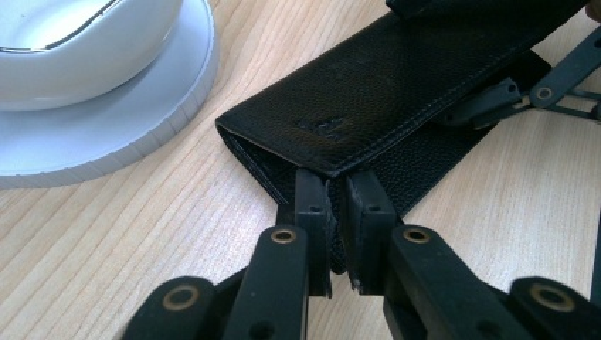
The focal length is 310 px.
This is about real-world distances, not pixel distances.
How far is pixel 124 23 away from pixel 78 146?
0.069m

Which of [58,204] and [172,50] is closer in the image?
[58,204]

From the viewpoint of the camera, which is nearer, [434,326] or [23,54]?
[434,326]

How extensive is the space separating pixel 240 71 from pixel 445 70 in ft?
0.379

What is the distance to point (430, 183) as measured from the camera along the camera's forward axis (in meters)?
0.159

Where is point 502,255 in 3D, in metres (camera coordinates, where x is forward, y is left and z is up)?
(0.151, -0.101, -0.043)

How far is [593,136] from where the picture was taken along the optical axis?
184 mm

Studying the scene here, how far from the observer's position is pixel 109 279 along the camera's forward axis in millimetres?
136

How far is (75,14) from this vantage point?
0.175 m

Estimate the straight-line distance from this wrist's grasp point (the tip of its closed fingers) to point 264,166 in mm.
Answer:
44

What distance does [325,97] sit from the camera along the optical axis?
0.134m

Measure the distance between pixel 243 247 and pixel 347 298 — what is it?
2.12 inches

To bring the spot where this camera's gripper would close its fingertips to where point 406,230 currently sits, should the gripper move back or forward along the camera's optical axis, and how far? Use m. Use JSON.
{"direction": "back", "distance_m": 0.039}

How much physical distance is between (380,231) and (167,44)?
0.531 feet

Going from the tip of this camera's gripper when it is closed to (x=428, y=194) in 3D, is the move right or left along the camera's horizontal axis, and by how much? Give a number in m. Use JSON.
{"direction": "right", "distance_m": 0.058}

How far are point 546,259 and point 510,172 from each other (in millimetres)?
48

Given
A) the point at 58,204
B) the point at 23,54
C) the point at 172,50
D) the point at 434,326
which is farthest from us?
the point at 172,50

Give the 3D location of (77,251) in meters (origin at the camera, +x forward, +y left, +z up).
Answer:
(0.140, 0.102, -0.038)

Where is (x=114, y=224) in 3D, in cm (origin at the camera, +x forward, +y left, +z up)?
(14.6, 8.9, -2.6)

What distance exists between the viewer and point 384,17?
0.182 metres

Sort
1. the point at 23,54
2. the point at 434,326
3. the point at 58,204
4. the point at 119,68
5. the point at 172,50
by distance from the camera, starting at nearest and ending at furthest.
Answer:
the point at 434,326 → the point at 23,54 → the point at 119,68 → the point at 58,204 → the point at 172,50

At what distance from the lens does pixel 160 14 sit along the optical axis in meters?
0.127

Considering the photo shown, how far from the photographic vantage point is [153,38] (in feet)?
0.431

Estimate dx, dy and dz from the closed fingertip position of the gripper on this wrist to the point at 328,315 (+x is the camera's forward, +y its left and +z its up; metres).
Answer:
(0.023, -0.002, -0.058)

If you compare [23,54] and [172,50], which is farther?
[172,50]

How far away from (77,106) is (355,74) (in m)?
0.141

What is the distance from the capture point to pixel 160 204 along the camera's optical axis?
15.2 cm
